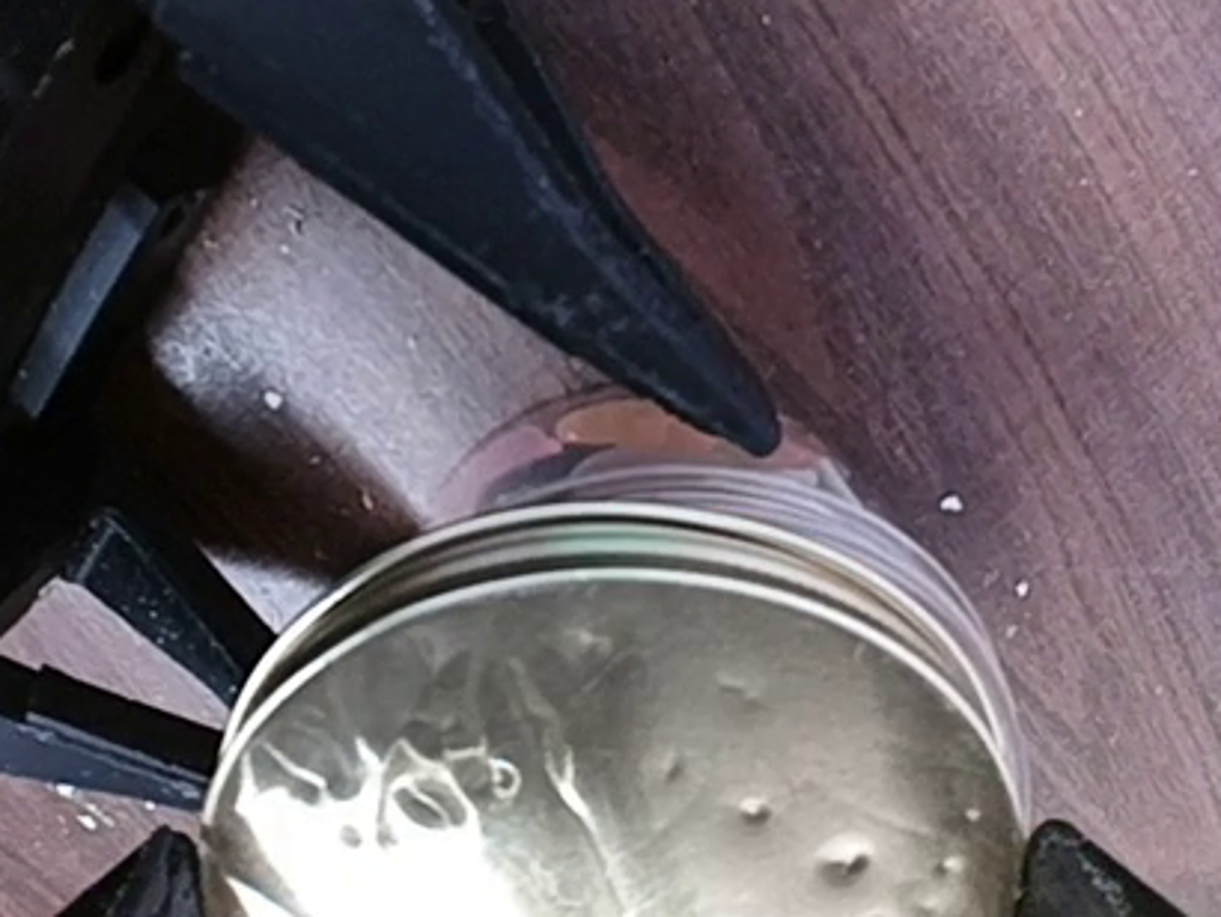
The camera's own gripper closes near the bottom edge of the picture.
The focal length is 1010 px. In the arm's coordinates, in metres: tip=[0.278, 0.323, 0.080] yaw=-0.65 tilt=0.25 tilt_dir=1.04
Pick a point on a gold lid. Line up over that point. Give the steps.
Gold lid: at (597, 802)
Going straight down, the gripper lands at: (611, 898)
Offset right in the picture ≈ -0.001 m
Offset up in the picture ≈ 0.017 m
Picture right, in the arm's axes = (cos(yaw), sin(yaw)) = (cos(-0.65), sin(-0.65)) = (0.796, -0.605)
Picture up, in the arm's axes = (-sin(yaw), cos(yaw)) = (0.605, 0.796)
Move = offset right × picture right + offset up × picture up = -0.001 × (0.796, -0.605) + 0.017 × (0.605, 0.796) = (0.009, 0.014) m
Target = tip + move = (0.278, 0.323) + (0.009, 0.014) = (0.287, 0.337) m
Length of the move = √(0.009² + 0.014²) = 0.017 m
Lined up already (within 0.02 m)? 0.017 < 0.02, so yes
